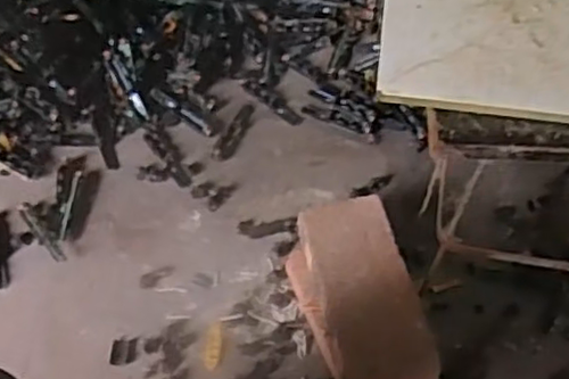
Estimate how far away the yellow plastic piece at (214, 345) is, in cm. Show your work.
Opposite edges: (218, 321), (209, 369)
True size ≈ 5.8 cm
Size in the image = sqrt((218 - 209)^2 + (369 - 321)^2) = 49 px
Focal length ≈ 750 px
Distance = focal length * true size / size in the image = 750 * 5.8 / 49 = 88.8 cm
